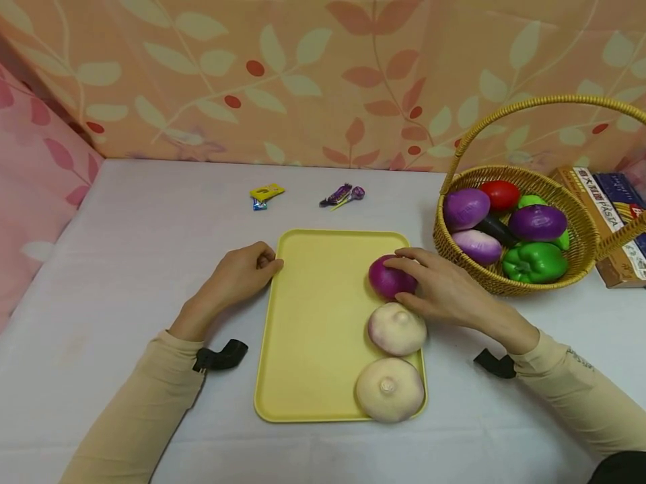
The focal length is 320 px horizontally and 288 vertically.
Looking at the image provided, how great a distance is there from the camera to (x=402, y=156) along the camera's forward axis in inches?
23.00

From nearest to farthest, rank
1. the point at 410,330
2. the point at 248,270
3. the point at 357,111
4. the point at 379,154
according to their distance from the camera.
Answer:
the point at 410,330
the point at 248,270
the point at 357,111
the point at 379,154

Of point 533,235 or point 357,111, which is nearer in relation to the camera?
point 533,235

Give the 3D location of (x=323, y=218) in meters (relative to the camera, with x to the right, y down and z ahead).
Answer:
(0.002, -0.045, 0.552)

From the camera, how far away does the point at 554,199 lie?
506 mm

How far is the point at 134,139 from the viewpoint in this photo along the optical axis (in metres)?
0.591

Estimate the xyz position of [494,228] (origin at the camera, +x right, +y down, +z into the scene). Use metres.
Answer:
(0.283, -0.025, 0.489)

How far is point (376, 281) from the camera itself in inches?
17.49

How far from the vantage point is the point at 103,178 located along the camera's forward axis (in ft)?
1.989

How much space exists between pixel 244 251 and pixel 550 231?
45.5 cm

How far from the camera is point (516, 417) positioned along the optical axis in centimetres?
37.9

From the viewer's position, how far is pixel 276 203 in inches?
22.81

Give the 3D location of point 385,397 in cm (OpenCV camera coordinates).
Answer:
(7.1, 19.5, 35.0)

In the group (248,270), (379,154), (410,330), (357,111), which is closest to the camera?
(410,330)

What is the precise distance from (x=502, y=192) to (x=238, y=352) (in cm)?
49.6

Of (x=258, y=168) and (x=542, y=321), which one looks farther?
(x=258, y=168)

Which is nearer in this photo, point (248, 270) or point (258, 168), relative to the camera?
point (248, 270)

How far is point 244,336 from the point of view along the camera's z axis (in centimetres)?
44.3

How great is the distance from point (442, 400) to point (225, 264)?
34.9 centimetres

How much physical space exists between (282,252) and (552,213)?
422 millimetres

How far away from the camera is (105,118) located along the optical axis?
54.7 cm

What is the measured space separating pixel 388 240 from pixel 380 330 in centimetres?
17.6

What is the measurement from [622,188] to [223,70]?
740mm
